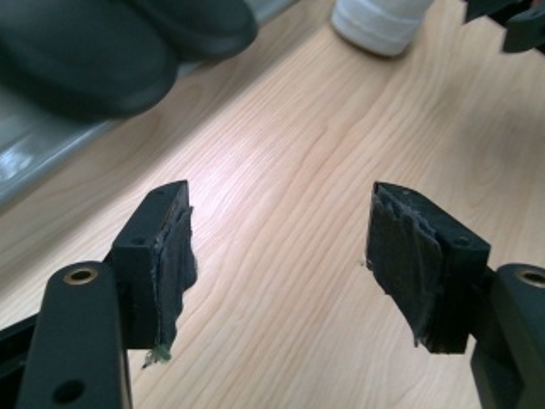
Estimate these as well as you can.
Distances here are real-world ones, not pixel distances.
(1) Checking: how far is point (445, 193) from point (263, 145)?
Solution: About 15.3 cm
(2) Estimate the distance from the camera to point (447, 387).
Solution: About 22.7 cm
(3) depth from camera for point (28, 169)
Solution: About 19.8 cm
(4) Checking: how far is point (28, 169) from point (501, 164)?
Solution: About 37.5 cm
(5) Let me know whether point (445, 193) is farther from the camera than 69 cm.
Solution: No
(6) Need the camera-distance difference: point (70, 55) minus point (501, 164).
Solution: About -14.2 cm
